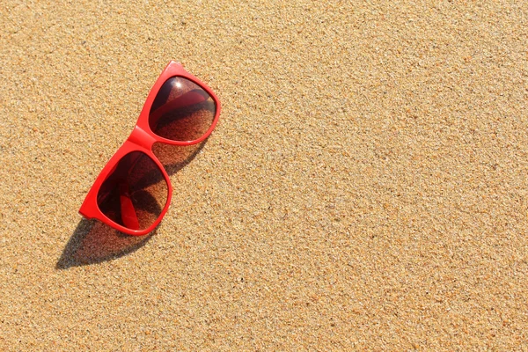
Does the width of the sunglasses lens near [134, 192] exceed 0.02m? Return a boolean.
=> true
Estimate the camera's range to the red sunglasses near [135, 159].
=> approx. 0.559m
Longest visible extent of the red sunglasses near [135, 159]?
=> approx. 0.138m
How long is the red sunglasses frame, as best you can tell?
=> approx. 0.137m
